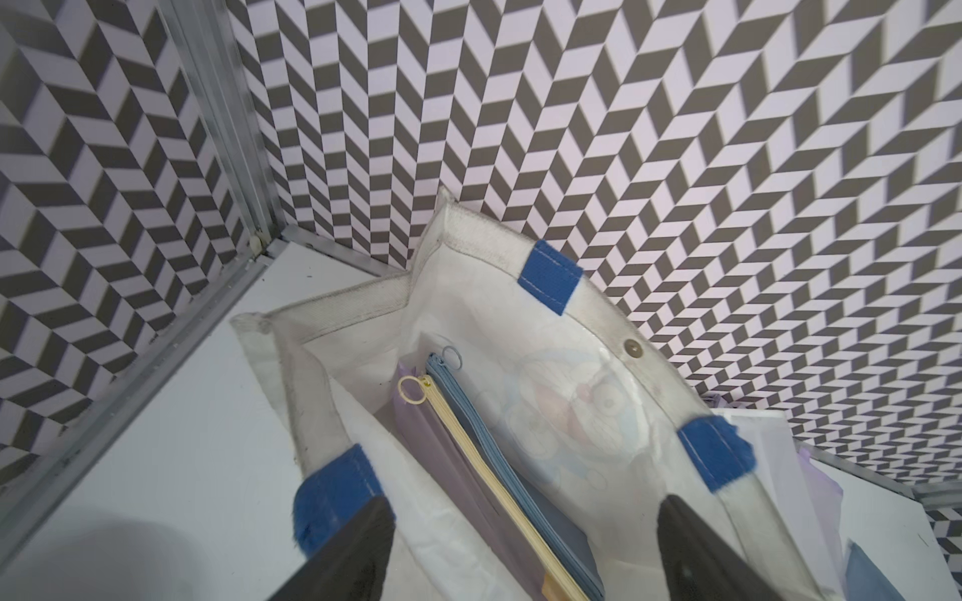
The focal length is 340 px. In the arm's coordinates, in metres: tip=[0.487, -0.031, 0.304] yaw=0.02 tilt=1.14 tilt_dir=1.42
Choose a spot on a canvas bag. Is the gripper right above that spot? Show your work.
Canvas bag: at (546, 332)
Where the gripper would land: (391, 556)
Gap right in the image ≈ 0.068 m
Gap up in the image ≈ 0.120 m
Image right, in the arm's axes = (cos(yaw), sin(yaw)) = (cos(0.02), sin(0.02)) = (1.000, 0.020)
Image up, in the arm's axes = (-sin(yaw), cos(yaw)) = (-0.020, 1.000)
Move = gap right * image right + gap up * image up = 0.068 * (1.000, 0.020) + 0.120 * (-0.020, 1.000) = (0.066, 0.121) m
New position = tip + move = (0.487, -0.031) + (0.066, 0.121) = (0.553, 0.090) m
Distance to move = sqrt(0.066^2 + 0.121^2) = 0.138 m
Lined up (within 0.02 m)? 0.138 >= 0.02, so no
